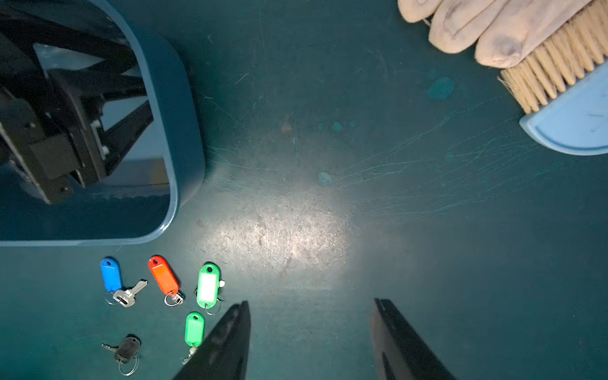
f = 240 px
camera range to point (34,234): 8.5 inches.
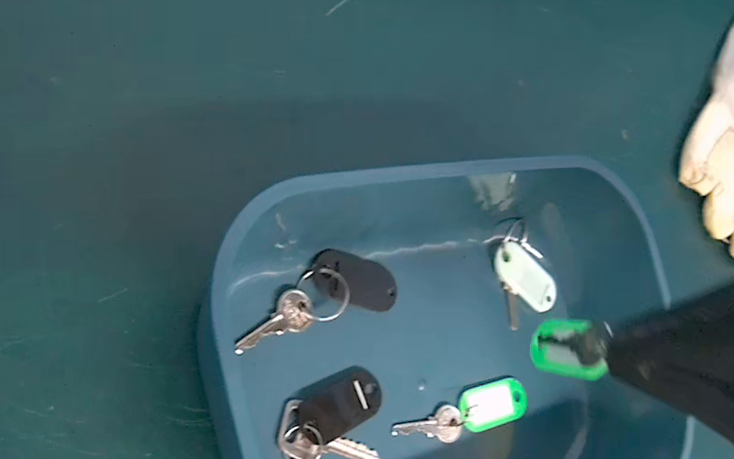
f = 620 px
camera range to point (511,302): 13.8 inches.
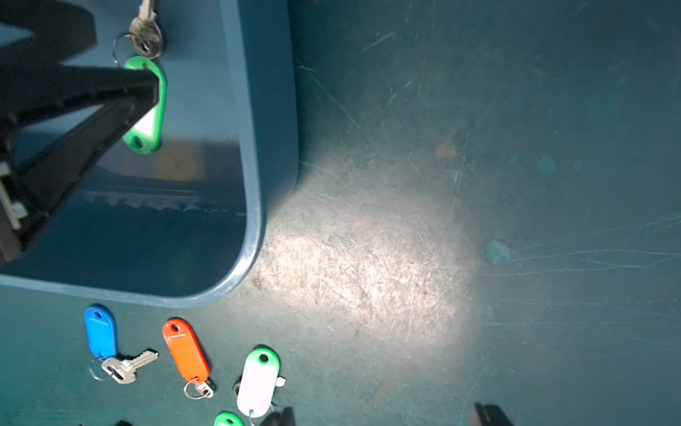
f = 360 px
camera range to point (561,326): 7.1 inches.
